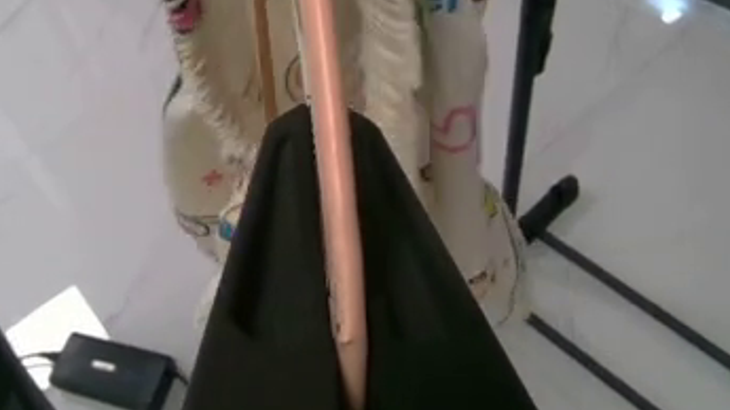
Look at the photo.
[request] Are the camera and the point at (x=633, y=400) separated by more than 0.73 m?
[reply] Yes
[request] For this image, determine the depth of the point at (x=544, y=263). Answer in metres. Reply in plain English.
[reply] Approximately 1.3 m.
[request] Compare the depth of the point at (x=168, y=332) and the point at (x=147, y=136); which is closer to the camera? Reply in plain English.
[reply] the point at (x=168, y=332)
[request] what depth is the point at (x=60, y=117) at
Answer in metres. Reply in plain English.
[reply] 1.5 m, roughly.
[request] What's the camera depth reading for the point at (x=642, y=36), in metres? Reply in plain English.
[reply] The point at (x=642, y=36) sits about 1.5 m away.
